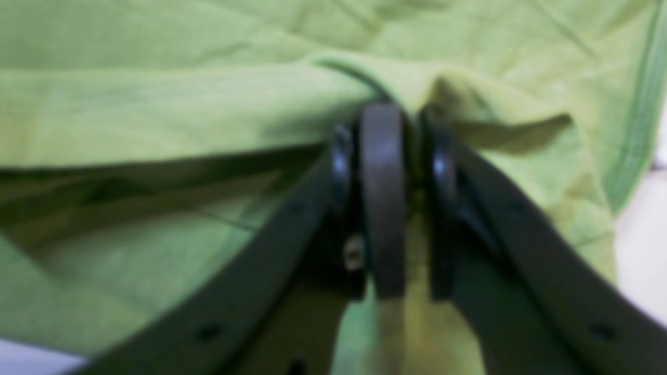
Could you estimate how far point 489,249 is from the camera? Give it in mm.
Somewhere near 75 millimetres.
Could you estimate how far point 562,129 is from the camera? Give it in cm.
I'd estimate 13.2 centimetres.
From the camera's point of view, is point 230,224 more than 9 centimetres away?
Yes.
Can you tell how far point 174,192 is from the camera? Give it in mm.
I'd say 136 millimetres.
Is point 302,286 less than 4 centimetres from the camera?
No.
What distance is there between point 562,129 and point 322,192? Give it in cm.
About 8.4 centimetres.
